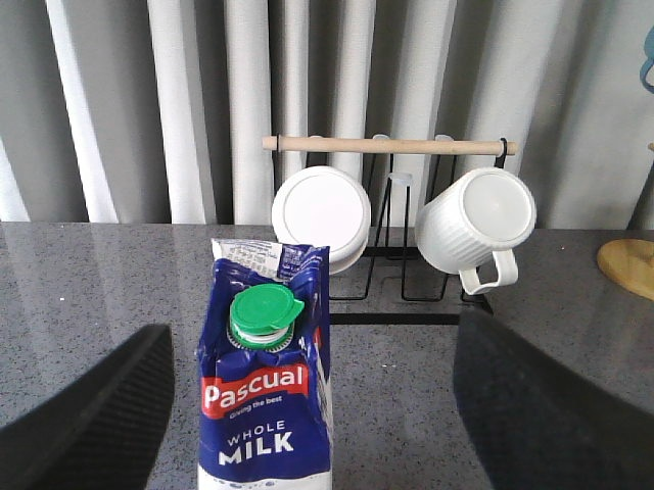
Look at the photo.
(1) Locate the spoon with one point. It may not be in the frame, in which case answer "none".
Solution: none
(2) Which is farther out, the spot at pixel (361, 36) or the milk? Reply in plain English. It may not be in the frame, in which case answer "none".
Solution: It would be the spot at pixel (361, 36).
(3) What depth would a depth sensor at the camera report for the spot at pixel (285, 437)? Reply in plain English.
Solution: About 24.3 centimeters from the camera.
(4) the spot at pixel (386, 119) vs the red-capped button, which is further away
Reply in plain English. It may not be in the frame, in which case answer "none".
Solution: none
